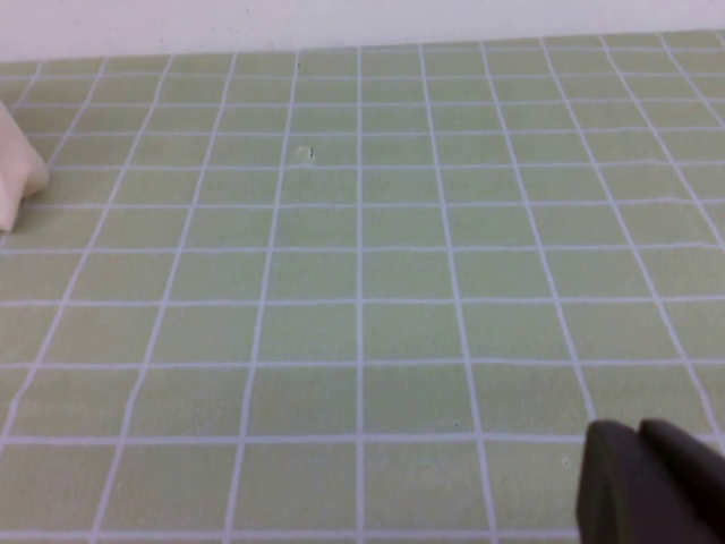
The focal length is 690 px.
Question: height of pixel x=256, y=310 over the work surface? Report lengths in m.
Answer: Pixel x=256, y=310 is 0.000 meters above the work surface.

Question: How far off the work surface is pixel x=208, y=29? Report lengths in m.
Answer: Relative to the work surface, the height of pixel x=208, y=29 is 0.017 meters.

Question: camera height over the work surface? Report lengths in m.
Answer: The lens's height over the work surface is 0.237 meters.

